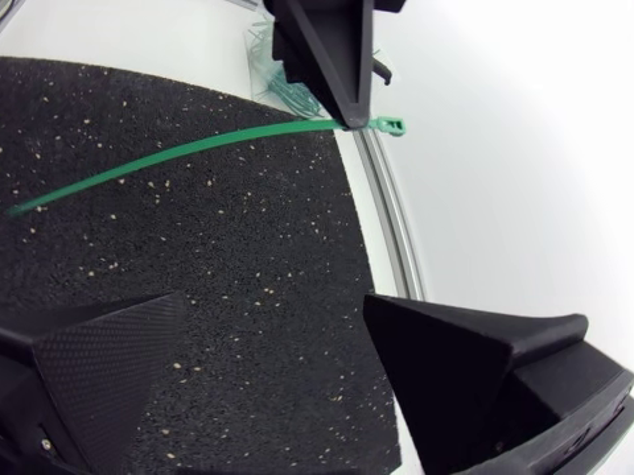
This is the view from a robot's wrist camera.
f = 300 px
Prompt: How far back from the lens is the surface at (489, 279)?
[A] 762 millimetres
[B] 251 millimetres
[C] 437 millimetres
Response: C

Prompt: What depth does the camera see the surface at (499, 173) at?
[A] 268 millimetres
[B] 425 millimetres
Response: B

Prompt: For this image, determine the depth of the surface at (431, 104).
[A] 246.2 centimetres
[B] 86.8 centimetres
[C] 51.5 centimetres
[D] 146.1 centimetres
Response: C

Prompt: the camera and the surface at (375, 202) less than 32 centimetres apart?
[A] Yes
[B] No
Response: B

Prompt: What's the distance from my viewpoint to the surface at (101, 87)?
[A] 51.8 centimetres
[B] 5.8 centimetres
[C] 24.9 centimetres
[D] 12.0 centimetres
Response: C

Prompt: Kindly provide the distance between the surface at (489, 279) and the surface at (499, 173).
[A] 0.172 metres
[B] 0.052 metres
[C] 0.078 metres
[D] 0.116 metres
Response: A

